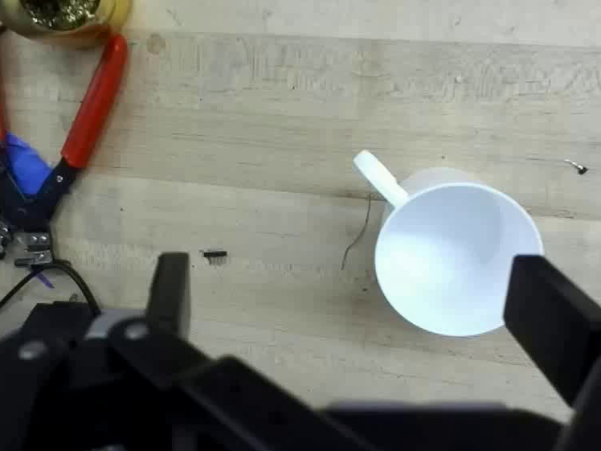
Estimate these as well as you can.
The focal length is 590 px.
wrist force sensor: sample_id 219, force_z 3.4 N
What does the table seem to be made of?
The table seems to be made of light-coloured wood.

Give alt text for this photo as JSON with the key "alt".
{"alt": "A white mug on a wooden workbench, with a red-handled tool at the left and black gripper parts in the foreground."}

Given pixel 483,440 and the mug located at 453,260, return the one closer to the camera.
pixel 483,440

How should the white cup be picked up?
Grip it gently by its handle or rim and keep it upright so it doesn't tip.

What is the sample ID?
It's 219.

